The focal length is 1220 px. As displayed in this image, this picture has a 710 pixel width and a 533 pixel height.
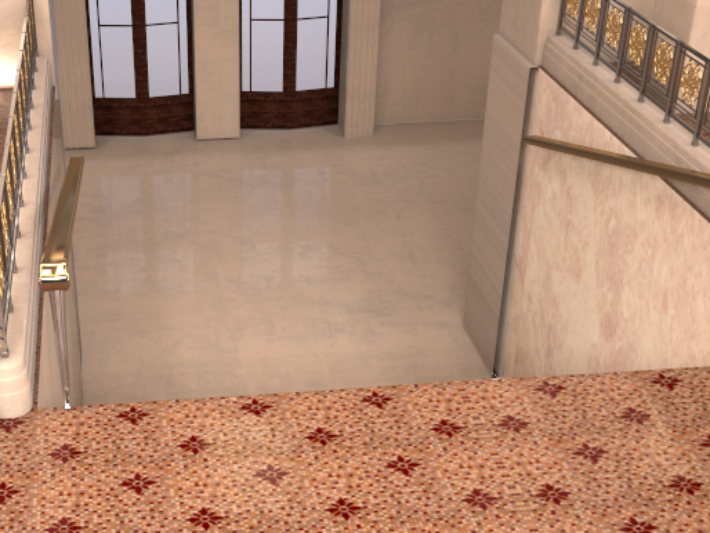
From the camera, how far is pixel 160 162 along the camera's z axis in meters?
16.7

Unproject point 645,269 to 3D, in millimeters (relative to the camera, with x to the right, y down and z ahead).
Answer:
(1959, 41, 8584)

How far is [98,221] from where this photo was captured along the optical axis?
14.9m

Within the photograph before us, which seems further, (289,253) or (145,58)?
(145,58)

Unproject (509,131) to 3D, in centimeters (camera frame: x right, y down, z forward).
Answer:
(133, -116, 1111)

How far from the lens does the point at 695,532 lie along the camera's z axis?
4883mm

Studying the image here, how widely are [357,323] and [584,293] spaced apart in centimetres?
353

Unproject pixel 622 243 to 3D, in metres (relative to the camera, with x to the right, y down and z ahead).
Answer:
(1.88, -0.14, 8.96)

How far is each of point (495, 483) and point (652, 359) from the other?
367cm

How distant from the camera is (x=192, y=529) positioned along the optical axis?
4724mm

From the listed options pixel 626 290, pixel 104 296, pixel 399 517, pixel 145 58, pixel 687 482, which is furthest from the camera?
pixel 145 58

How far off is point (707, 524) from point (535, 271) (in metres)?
5.91

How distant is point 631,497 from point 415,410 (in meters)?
1.05

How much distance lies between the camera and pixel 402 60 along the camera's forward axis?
18.1 m

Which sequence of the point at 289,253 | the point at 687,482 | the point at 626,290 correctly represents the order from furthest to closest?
the point at 289,253, the point at 626,290, the point at 687,482

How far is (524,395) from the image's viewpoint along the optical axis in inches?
227

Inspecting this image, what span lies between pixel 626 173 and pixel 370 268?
17.6ft

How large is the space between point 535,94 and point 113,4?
26.3 feet

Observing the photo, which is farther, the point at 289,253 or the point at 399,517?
the point at 289,253

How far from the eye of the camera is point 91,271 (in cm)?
1361

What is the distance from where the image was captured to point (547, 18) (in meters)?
10.4

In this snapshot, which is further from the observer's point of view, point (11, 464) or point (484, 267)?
point (484, 267)

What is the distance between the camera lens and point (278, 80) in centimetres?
1765
